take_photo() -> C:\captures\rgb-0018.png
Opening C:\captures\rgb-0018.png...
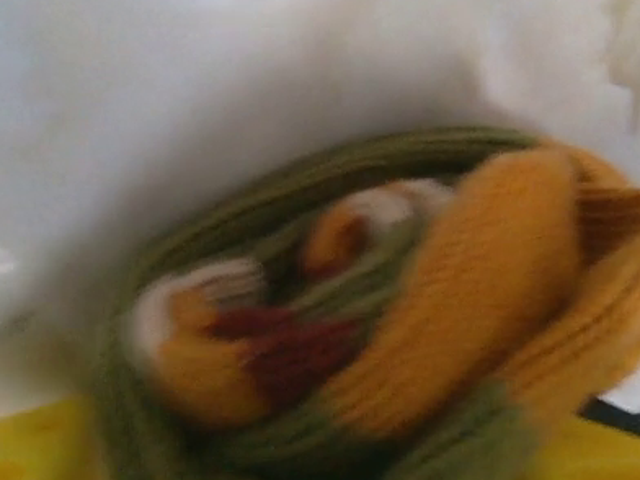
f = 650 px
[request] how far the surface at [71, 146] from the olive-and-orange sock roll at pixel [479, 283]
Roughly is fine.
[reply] 0.05 m
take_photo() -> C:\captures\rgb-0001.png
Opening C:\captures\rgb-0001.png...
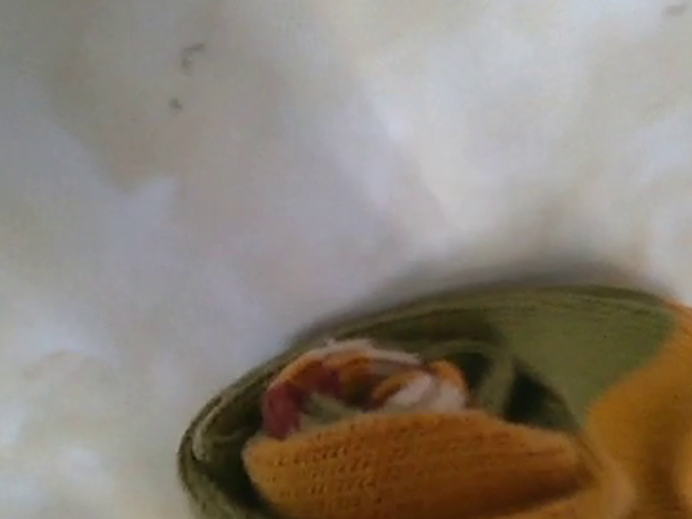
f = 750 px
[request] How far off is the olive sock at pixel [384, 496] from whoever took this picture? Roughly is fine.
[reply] 0.09 m
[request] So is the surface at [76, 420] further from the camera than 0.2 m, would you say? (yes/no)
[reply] no
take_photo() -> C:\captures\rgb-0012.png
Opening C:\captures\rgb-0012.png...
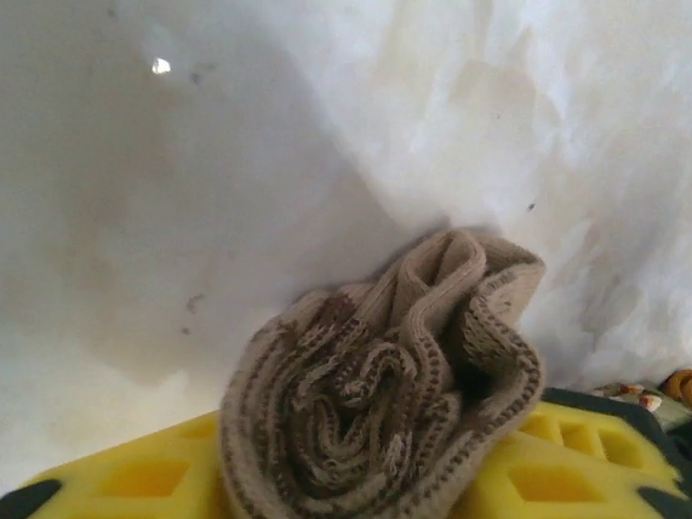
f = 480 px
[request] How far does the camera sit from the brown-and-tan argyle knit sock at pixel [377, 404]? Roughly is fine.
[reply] 0.08 m
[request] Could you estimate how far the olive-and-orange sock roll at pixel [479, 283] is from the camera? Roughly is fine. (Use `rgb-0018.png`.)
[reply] 0.07 m
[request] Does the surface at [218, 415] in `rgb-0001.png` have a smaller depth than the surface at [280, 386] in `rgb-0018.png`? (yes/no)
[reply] no
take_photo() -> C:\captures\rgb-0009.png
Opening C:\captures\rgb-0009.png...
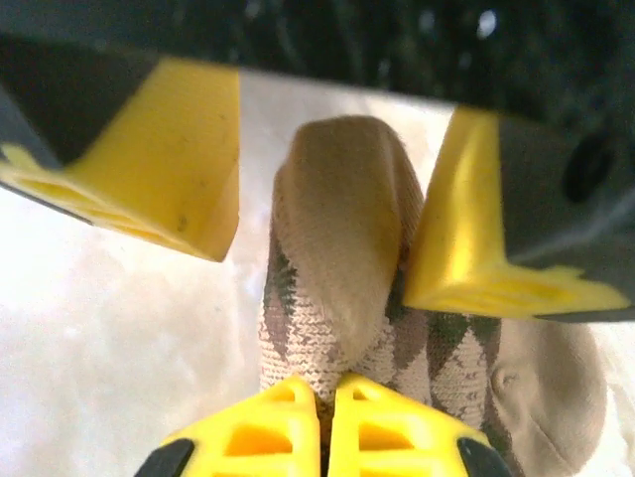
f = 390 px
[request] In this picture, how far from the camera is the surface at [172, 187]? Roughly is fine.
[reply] 0.07 m
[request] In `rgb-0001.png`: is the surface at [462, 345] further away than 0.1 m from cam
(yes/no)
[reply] yes
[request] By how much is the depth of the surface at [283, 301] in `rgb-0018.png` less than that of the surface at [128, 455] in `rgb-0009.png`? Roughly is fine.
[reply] 0.02 m
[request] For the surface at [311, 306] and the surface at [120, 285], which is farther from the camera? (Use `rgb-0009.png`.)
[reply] the surface at [120, 285]
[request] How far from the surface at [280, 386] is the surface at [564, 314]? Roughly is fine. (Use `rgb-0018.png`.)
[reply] 0.03 m
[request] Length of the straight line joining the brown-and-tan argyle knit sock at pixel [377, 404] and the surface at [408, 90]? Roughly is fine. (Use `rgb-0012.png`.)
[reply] 0.05 m
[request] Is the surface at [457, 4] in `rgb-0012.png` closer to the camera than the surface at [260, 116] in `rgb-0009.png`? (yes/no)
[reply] yes
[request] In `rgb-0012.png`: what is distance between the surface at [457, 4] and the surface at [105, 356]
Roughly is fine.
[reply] 0.08 m
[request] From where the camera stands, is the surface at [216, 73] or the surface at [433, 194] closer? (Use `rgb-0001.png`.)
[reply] the surface at [216, 73]
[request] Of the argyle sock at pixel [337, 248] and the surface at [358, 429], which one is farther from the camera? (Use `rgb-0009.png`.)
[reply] the argyle sock at pixel [337, 248]
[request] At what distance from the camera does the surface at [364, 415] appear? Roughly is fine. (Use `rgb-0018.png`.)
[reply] 0.07 m
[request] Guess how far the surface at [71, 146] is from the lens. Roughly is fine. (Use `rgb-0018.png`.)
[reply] 0.06 m
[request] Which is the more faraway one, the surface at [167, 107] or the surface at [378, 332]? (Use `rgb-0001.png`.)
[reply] the surface at [378, 332]
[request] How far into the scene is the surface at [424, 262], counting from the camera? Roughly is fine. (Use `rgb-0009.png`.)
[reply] 0.08 m
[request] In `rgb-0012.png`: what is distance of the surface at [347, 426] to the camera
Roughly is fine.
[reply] 0.07 m
